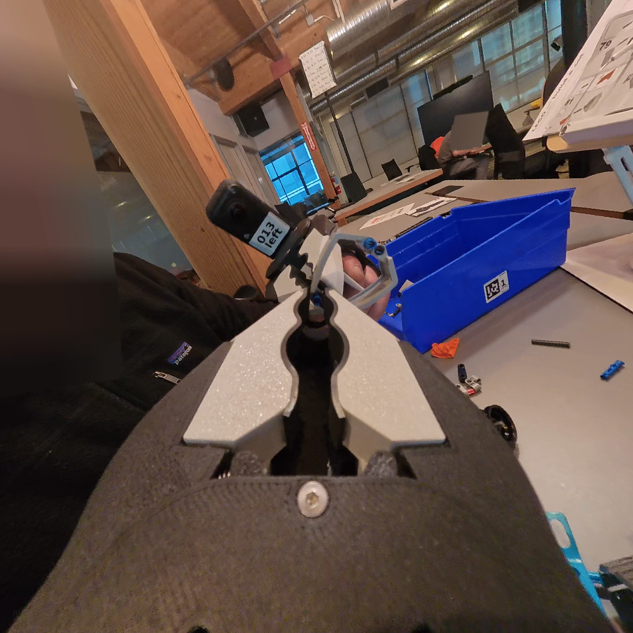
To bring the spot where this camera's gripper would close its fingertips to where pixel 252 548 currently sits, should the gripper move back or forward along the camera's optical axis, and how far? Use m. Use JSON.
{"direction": "back", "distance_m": 0.109}

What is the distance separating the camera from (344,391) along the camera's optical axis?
76 millimetres

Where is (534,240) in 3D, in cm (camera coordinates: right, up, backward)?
(28.8, 10.1, -35.1)

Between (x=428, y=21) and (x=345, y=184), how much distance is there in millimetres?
4237

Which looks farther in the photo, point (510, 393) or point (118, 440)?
point (510, 393)

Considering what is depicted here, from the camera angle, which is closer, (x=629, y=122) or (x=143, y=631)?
(x=143, y=631)

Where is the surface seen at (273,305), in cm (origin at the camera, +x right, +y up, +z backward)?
(-8.8, 2.2, -54.0)

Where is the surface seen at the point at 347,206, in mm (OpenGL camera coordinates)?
(265, 924, -2233)

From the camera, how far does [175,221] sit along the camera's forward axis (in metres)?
0.721

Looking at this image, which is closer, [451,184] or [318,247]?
[318,247]

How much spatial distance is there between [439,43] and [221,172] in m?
6.775

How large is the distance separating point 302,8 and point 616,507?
18.823 ft

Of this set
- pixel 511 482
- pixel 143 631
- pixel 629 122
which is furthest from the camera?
pixel 629 122

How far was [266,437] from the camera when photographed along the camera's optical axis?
0.222ft

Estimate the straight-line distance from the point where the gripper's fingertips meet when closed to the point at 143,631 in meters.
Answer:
0.132

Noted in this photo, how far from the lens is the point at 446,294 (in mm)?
331

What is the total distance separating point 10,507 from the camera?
0.559ft

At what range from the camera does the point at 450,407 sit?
0.072 meters

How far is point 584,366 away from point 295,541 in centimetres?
32.7

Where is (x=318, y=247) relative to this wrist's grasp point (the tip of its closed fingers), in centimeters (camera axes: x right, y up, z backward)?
(0.1, 3.6, -4.5)

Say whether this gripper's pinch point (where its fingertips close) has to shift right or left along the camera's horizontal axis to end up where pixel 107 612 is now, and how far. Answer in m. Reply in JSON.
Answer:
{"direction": "left", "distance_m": 0.030}

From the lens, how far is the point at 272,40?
3.698 metres

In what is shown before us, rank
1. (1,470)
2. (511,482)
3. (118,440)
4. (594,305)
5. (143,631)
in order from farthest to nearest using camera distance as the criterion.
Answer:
(594,305), (118,440), (1,470), (511,482), (143,631)

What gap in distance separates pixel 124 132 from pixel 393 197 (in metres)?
1.752

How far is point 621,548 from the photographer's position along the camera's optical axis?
150mm

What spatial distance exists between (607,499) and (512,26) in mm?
8014

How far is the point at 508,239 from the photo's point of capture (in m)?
0.332
